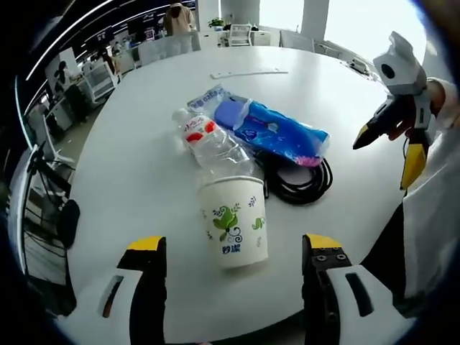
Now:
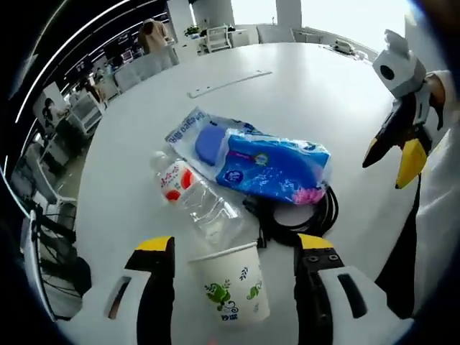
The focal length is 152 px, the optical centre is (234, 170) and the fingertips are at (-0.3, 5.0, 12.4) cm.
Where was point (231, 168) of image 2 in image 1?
[247, 128]
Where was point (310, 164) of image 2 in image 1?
[311, 138]
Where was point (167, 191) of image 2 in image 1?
[189, 134]
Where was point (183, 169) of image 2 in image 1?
[207, 120]
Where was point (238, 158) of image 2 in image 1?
[254, 122]
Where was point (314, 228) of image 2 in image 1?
[312, 191]
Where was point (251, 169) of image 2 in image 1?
[263, 132]
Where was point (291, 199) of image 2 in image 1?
[294, 160]
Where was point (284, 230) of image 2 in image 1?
[285, 187]
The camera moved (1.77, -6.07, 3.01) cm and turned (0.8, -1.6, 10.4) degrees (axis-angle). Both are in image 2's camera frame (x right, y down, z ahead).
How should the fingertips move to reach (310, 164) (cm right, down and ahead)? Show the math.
Match in image 1: (311, 138)
Lens distortion: too large to triangulate
Depth ≈ 17.4 cm
Right of the camera ≈ 9.5 cm
Down from the camera ≈ -0.7 cm
Offset = (right, down, depth) - fingertips = (9.5, -0.7, 17.4) - (-0.3, 5.0, 12.4) = (9.8, -5.7, 5.0) cm
Between the fingers? no
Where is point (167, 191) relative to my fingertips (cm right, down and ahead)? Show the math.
Match in image 1: (189, 134)
Lens distortion: too large to triangulate
Depth ≈ 16.9 cm
Right of the camera ≈ -8.1 cm
Down from the camera ≈ 2.5 cm
Offset = (right, down, depth) - fingertips = (-8.1, 2.5, 16.9) - (-0.3, 5.0, 12.4) = (-7.8, -2.5, 4.5) cm
Between the fingers? no
